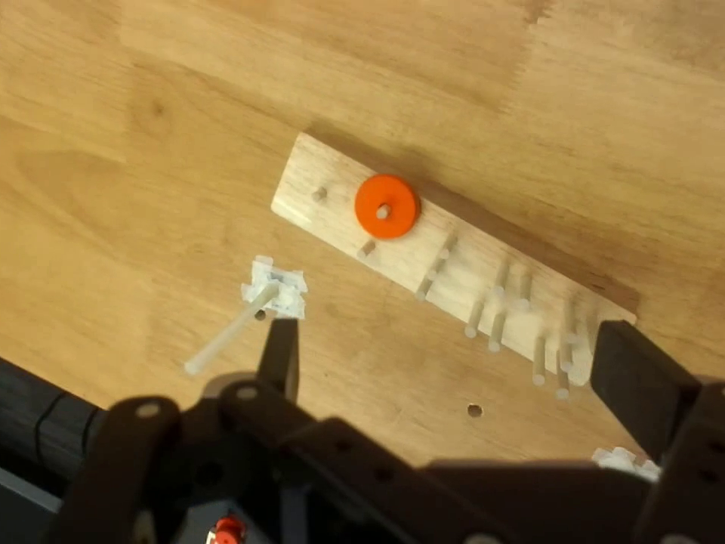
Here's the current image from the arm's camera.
> The spot at (87,270) is it farther from camera than the wooden platform at (402,255)?
Yes.
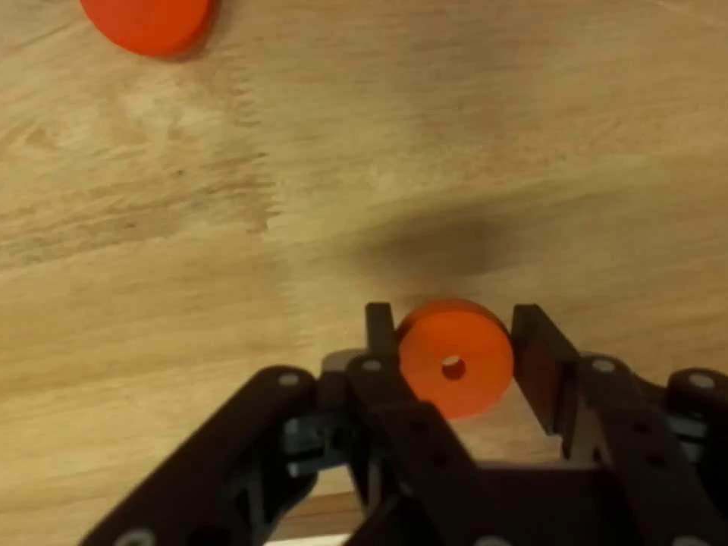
> The spot at (327,216) is it farther from camera than the spot at (143,38)?
Yes.
